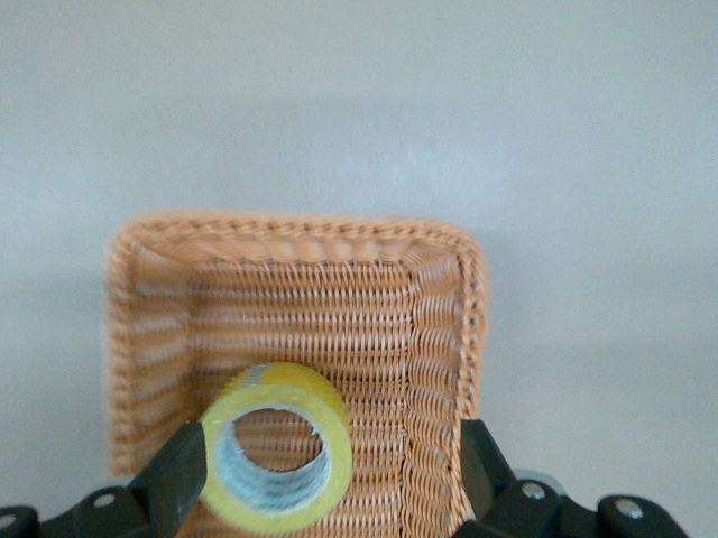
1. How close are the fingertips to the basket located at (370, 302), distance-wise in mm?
It measures 176 mm.
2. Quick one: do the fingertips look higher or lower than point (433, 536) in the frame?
The fingertips are higher in the frame.
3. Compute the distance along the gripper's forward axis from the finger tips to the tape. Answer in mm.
Looks like 137 mm.
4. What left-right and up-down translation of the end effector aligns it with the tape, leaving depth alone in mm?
65 mm to the left and 122 mm down, then it's aligned.
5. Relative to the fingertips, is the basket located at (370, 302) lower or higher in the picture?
In the picture, the basket located at (370, 302) appears higher than the fingertips.
